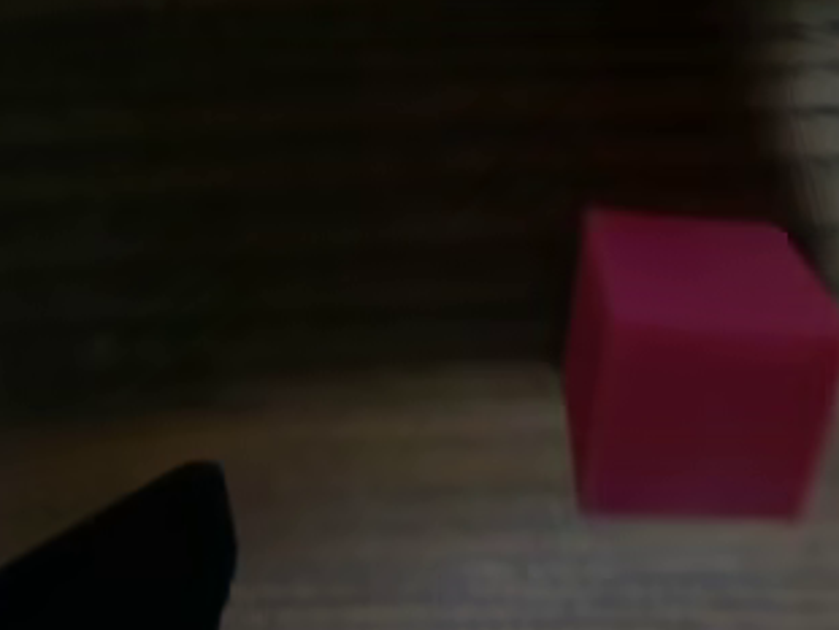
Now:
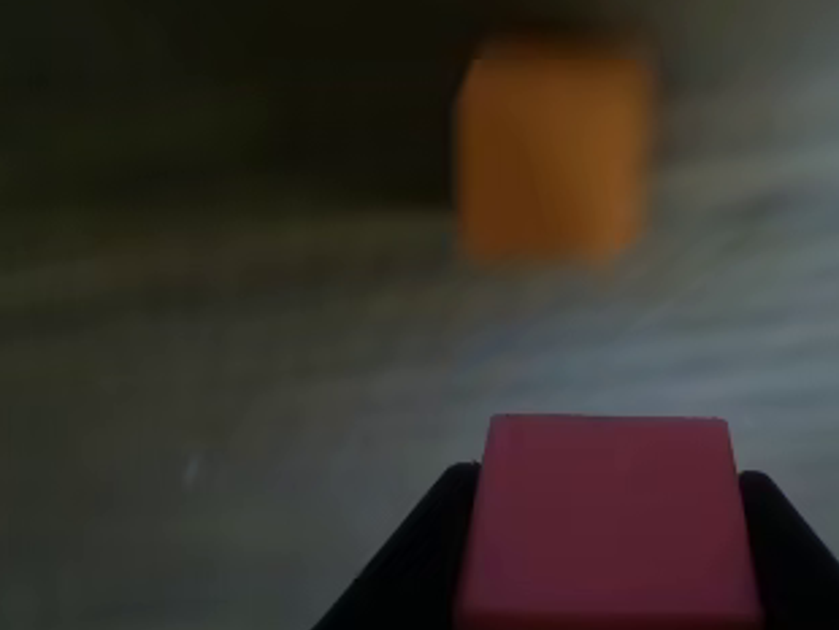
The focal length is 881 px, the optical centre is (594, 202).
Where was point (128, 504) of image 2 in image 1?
out of view
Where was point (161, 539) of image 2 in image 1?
[45, 434]
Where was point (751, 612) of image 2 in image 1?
on the gripper
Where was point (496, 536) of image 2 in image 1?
on the gripper
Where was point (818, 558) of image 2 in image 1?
on the gripper
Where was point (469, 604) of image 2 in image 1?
on the gripper
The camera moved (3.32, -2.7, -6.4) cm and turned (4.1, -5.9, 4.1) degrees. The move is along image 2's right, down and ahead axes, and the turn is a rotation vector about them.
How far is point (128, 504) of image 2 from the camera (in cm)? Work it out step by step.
Same point in image 1: out of view, so can't triangulate
Depth: about 17.6 cm
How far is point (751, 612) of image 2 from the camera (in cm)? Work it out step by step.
Same point in image 1: it moves with the camera, so can't triangulate
Depth: about 6.7 cm
